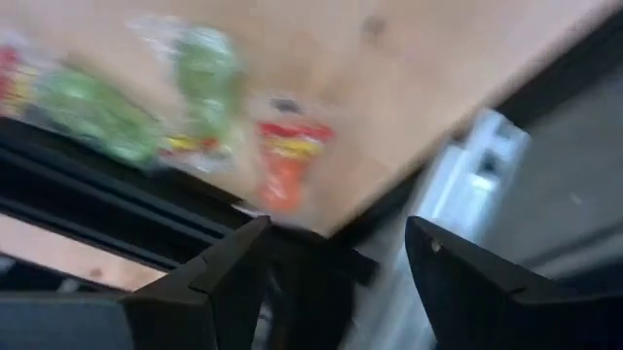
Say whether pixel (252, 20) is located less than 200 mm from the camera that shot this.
Yes.
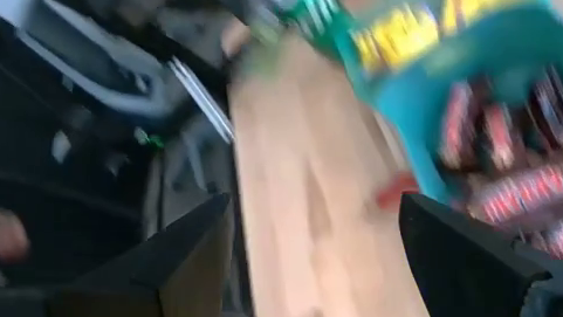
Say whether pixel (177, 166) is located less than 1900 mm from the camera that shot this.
No.
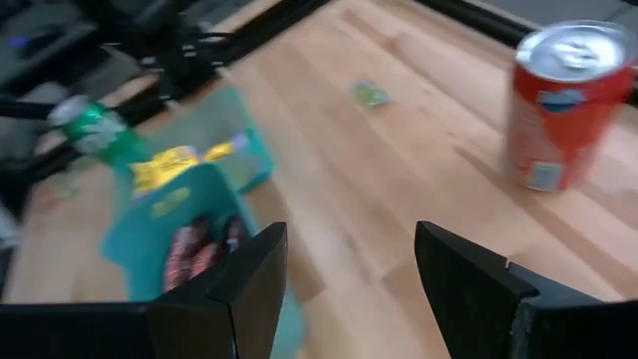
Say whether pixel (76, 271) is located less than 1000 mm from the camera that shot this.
Yes.
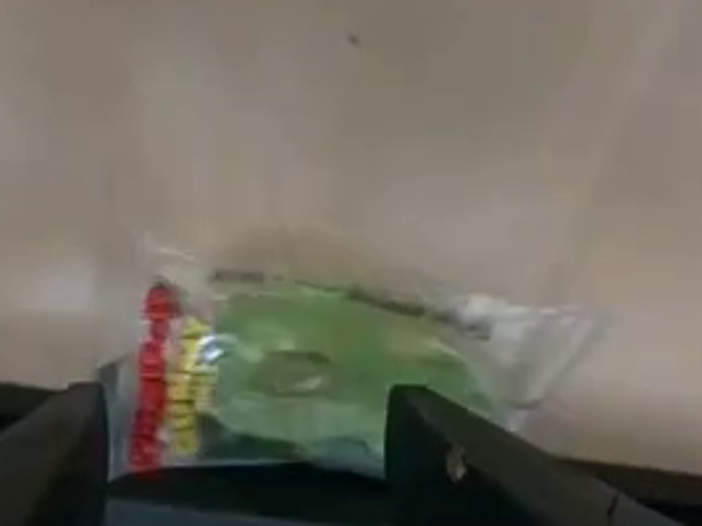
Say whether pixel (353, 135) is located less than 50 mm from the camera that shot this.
No.
